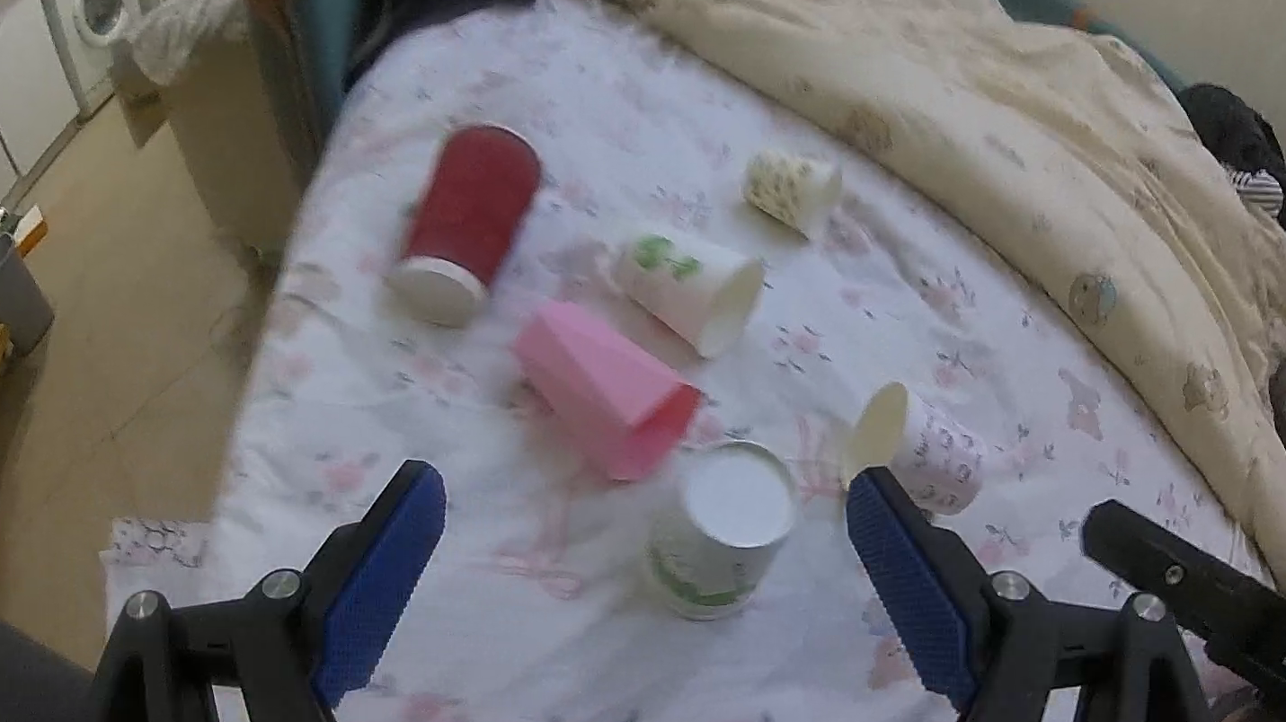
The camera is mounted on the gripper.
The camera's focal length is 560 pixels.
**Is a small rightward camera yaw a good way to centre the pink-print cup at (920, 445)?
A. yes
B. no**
A

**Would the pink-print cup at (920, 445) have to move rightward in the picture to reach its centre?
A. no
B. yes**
A

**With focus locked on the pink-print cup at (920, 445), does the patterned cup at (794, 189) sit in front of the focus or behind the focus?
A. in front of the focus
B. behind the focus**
B

